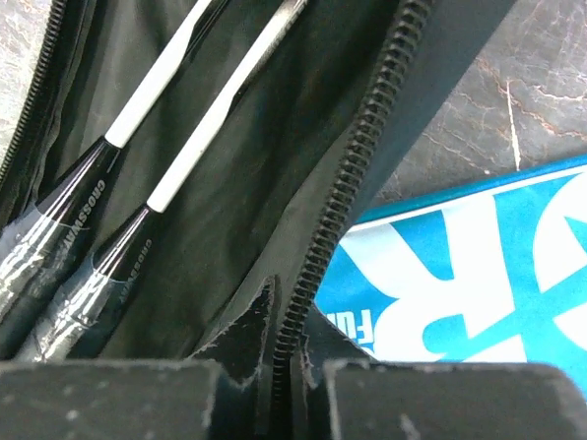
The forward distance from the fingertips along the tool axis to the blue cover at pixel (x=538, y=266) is 5.0 centimeters.
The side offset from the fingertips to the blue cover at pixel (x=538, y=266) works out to 13.5 centimeters to the right.
